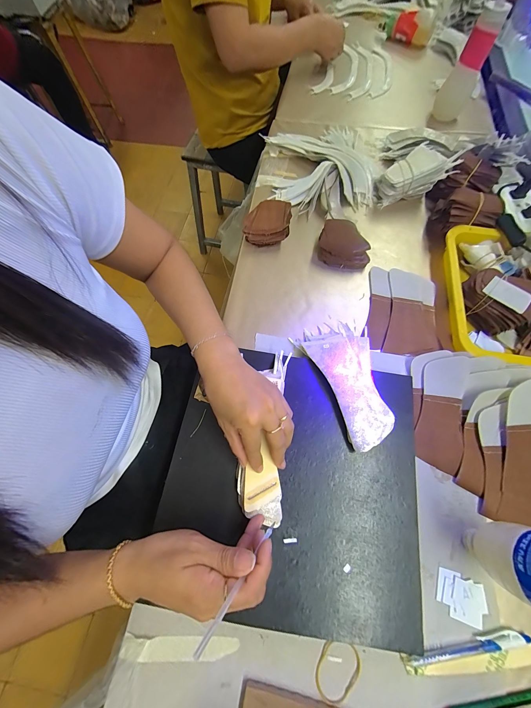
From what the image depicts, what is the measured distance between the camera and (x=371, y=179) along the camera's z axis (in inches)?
21.03

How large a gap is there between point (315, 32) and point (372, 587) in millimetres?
1174

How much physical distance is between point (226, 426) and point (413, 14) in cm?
123.0

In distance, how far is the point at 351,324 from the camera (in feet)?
1.40

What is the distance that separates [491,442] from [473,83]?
0.83m

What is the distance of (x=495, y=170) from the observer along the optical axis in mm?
467

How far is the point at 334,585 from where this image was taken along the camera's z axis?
0.29m

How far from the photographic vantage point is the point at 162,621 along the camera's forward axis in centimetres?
29.5

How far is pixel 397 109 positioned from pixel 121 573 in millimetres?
1023

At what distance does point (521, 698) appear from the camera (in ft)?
0.87

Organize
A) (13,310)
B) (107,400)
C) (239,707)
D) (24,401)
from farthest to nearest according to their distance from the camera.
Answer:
1. (239,707)
2. (107,400)
3. (24,401)
4. (13,310)

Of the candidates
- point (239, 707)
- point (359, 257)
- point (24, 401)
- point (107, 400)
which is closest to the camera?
point (24, 401)

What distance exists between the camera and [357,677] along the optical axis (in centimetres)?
27.3

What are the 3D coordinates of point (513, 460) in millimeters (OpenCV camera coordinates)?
(321, 137, 340)

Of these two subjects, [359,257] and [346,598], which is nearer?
[346,598]

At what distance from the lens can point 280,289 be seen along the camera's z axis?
465 mm

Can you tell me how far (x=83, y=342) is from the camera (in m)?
0.20

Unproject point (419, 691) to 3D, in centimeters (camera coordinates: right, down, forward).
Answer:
(15.7, 34.5, 27.0)

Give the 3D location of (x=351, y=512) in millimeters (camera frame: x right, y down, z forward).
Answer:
(103, 188, 312)

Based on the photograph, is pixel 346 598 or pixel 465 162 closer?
pixel 346 598

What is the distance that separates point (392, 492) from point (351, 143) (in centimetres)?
67.0

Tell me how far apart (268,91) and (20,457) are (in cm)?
104.8

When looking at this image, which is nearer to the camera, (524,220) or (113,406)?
(113,406)
